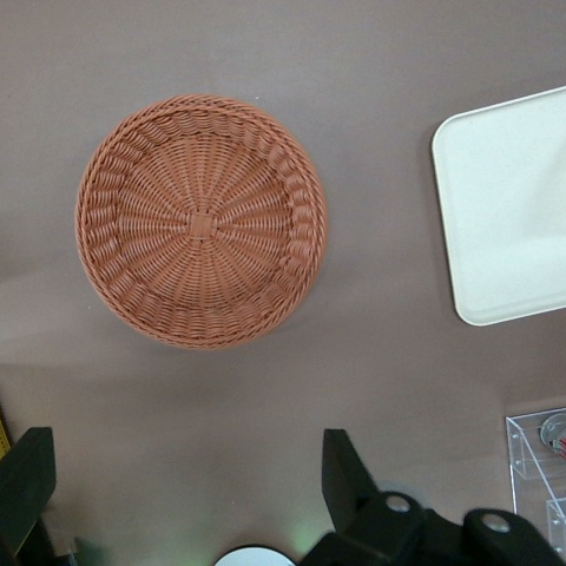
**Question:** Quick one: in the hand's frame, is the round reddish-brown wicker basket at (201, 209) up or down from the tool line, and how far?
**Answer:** Move the gripper 3.2 in up.

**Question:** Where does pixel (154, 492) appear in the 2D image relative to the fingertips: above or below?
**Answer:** In the 2D image, pixel (154, 492) is below the fingertips.

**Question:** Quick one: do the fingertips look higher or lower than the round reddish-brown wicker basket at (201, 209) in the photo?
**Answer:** The fingertips are lower in the photo.

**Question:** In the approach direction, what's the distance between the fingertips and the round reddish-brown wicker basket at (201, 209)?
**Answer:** 16.6 in in the pointing direction.

